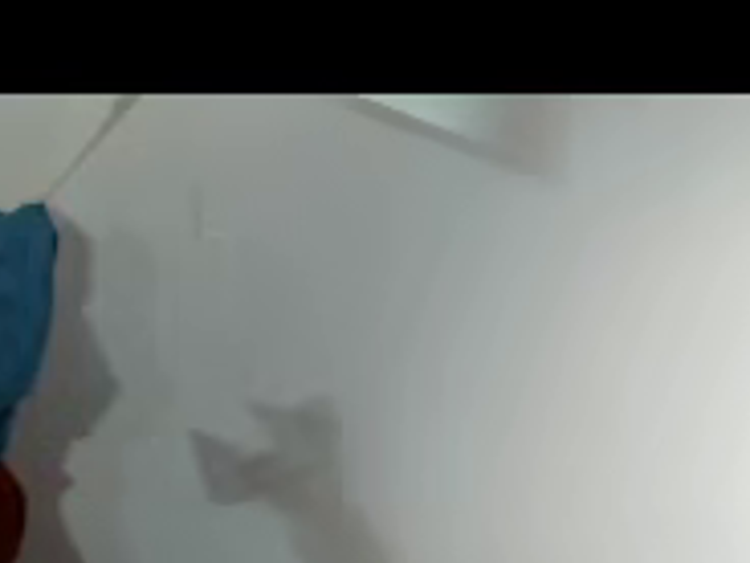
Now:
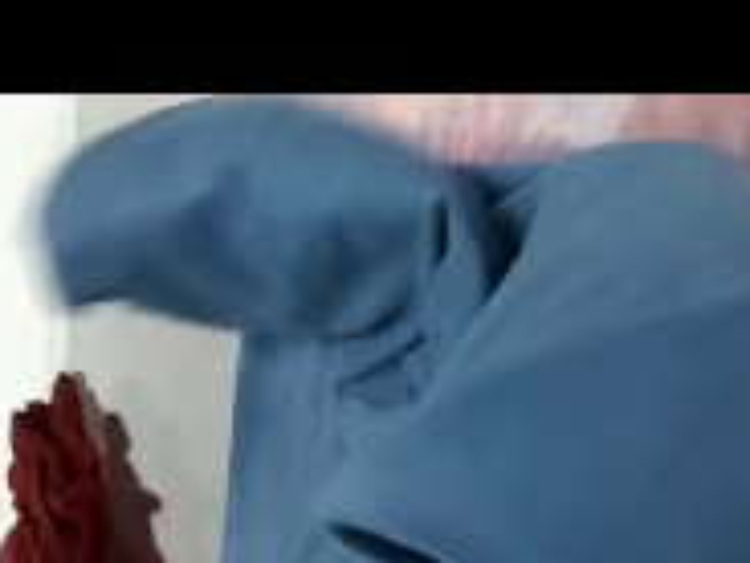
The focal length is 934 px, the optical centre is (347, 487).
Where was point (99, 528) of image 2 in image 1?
[12, 493]
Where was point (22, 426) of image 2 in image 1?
out of view
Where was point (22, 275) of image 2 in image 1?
out of view
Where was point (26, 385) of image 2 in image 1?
out of view
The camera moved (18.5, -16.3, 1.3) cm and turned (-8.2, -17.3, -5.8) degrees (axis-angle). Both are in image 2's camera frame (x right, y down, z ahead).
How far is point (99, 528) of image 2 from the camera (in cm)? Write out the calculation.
Match in image 1: (12, 493)
Lens distortion: small
Corrected for the turn = (12, 493) rotated by (8.2, 17.3, 5.8) degrees = (313, 343)
Parallax in x = 313 - 99 = 214 px
Pixels from centre = 313 - 347 = -34 px
Depth = (focal length × move right - pixels from centre × move ahead) / parallax = (934 × 18.5 - (-34) × 1.3) / 214 = (17279 - (-44.2)) / 214 = 17323.2 / 214 = 80.9 cm
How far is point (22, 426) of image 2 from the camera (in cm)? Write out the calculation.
Match in image 1: out of view, so can't triangulate
Depth ≈ 96.1 cm
